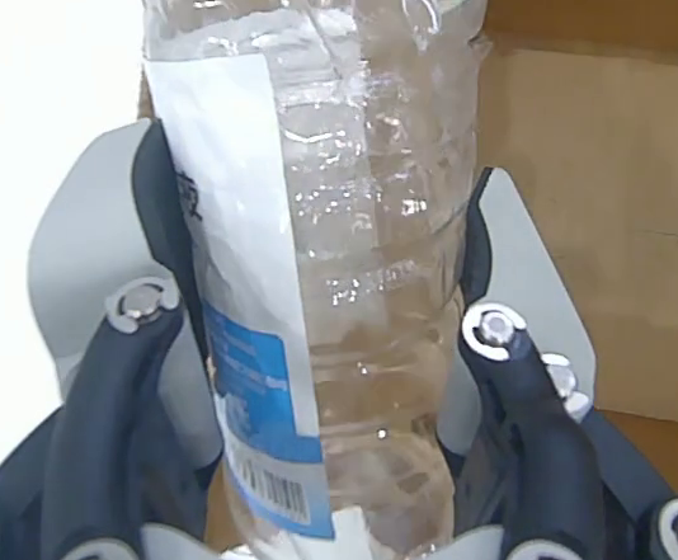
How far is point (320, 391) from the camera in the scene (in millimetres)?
117

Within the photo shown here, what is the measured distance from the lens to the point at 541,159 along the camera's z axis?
36.6 cm

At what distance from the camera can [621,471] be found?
8.4cm

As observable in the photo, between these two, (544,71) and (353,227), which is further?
(544,71)

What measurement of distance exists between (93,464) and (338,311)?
0.047 meters

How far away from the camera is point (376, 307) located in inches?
4.26

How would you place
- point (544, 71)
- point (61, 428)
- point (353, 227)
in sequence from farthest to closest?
1. point (544, 71)
2. point (353, 227)
3. point (61, 428)

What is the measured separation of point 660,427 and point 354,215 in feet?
1.114

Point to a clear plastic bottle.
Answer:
(312, 42)

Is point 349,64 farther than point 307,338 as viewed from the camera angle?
No

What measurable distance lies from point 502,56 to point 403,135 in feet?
0.992

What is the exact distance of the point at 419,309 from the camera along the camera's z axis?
0.113 m

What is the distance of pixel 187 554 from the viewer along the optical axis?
0.219ft

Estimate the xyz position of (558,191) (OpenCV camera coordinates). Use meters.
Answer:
(0.134, -0.054, 0.367)

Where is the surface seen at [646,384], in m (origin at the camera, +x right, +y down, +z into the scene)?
(0.184, 0.062, 0.375)

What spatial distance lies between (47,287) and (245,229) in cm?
3.2

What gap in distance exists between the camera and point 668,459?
32.4cm

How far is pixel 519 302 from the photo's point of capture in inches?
3.95
